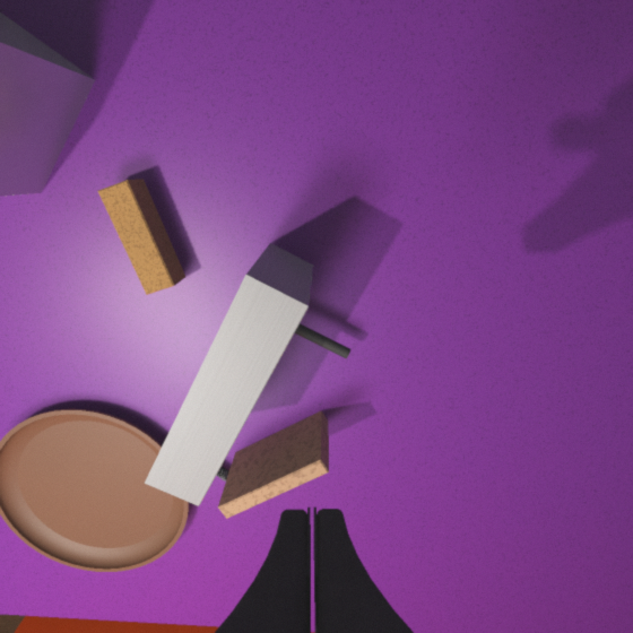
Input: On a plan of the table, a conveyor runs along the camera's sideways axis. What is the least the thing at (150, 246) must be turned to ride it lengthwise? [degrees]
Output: 72°
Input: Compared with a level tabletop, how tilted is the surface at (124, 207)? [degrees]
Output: 0°
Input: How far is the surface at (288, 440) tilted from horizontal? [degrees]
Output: 90°
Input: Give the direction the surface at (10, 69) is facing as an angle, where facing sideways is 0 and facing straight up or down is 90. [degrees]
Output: 0°
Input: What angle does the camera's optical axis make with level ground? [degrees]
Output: 71°
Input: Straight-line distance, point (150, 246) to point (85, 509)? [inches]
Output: 8 inches
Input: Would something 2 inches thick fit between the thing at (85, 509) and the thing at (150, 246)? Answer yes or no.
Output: Yes
